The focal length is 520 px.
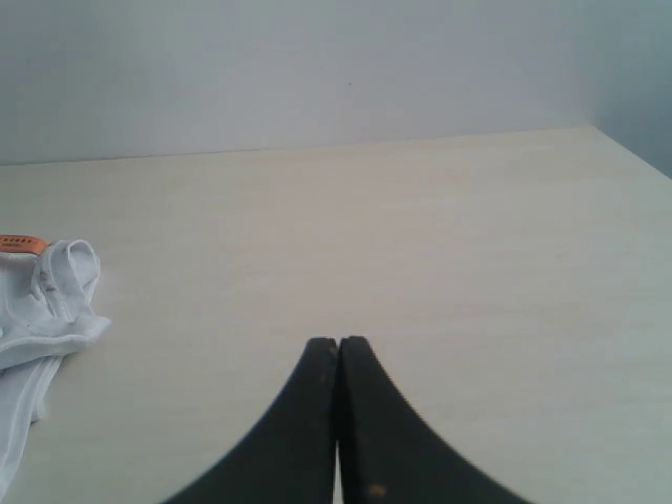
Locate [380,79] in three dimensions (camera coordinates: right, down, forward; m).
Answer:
(0.055, -0.183, 0.616)

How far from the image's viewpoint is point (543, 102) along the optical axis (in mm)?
660

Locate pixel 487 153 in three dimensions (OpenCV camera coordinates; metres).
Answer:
(0.186, -0.097, 0.631)

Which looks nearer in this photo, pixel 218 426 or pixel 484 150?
pixel 218 426

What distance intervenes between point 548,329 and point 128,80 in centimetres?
50.3

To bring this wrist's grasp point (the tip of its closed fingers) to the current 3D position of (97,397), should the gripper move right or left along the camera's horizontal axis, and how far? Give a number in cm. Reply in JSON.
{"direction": "left", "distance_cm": 15.4}

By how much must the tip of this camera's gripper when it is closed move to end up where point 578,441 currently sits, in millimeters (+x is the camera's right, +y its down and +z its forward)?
(138, 86, 180)

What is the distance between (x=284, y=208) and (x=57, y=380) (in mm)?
262

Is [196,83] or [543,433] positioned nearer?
[543,433]

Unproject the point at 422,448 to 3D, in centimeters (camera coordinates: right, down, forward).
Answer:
(1.2, 3.0, 7.3)

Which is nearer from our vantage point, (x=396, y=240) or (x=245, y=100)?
(x=396, y=240)

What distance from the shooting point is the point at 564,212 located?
51.1 centimetres

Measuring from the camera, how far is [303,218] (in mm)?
518

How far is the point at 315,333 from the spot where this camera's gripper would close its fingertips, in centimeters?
26.3

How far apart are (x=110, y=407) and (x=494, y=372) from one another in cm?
24.7

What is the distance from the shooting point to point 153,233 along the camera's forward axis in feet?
1.65

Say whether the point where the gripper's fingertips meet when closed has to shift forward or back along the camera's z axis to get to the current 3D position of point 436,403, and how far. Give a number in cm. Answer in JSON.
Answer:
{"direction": "forward", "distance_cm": 20.4}

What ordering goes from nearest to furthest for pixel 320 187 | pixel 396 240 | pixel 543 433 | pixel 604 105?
pixel 543 433, pixel 396 240, pixel 320 187, pixel 604 105

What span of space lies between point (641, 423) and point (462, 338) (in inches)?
4.54

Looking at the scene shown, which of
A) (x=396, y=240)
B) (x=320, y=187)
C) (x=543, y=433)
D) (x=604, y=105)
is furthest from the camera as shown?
(x=604, y=105)

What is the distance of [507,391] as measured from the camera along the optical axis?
331 mm

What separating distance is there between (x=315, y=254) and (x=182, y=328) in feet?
0.44

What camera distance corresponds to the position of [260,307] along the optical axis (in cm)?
40.6

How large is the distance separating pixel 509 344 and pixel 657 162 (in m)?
0.53

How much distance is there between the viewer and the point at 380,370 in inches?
3.94

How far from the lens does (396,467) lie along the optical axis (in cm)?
6.8

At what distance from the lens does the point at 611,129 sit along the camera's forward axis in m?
0.70
